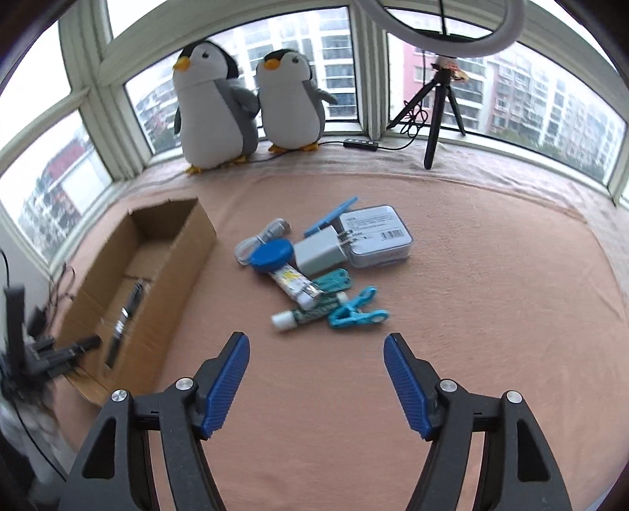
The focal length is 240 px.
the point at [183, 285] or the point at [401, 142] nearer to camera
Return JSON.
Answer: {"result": "point at [183, 285]"}
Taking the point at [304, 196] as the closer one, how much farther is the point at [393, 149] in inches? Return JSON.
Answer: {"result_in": 2.6}
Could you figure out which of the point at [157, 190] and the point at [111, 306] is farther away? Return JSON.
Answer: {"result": "point at [157, 190]"}
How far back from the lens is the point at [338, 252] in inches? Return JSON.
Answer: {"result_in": 9.3}
